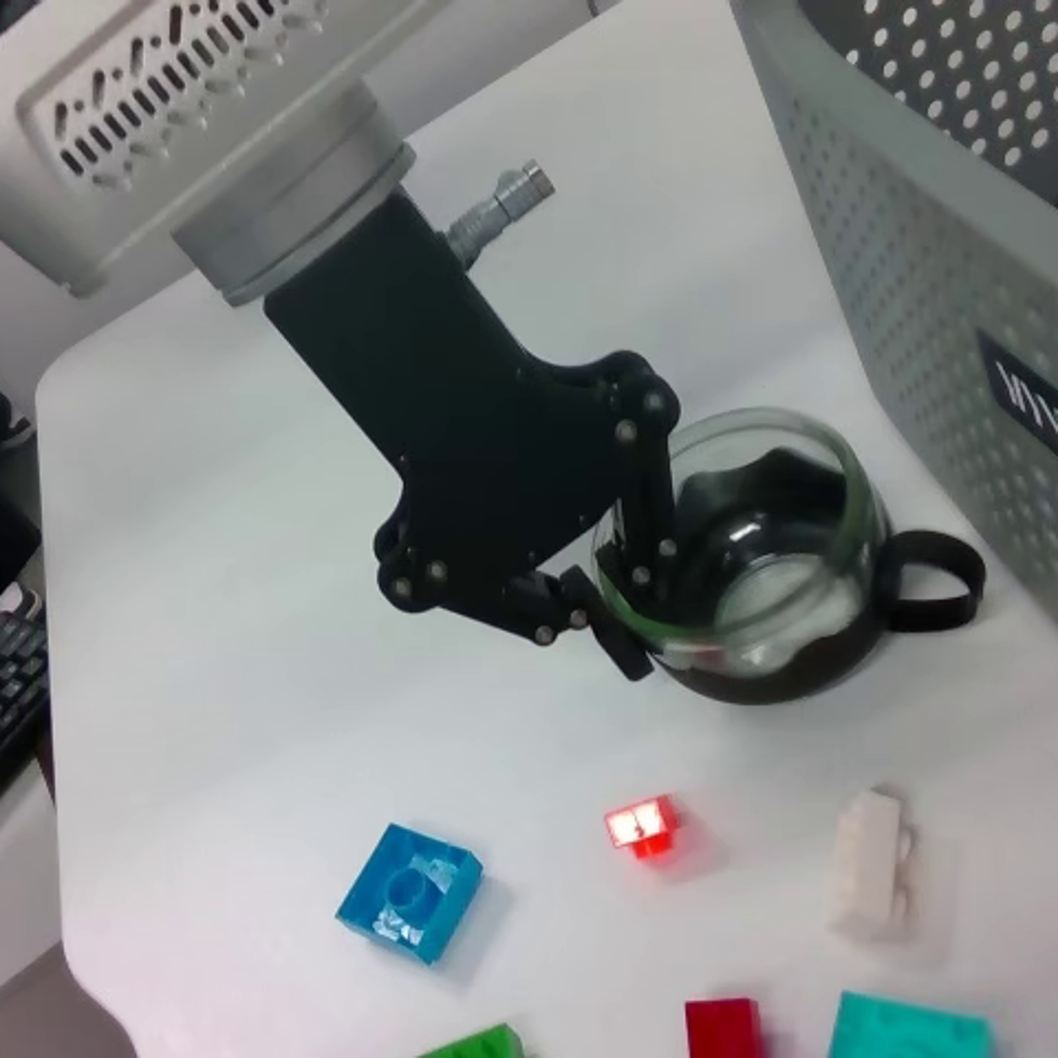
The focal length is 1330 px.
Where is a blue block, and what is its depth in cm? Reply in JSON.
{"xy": [415, 887], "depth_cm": 37.5}
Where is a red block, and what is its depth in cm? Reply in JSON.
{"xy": [724, 1026], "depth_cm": 30.6}
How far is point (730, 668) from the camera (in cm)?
35.6
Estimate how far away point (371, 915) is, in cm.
37.6
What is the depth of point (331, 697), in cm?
45.5
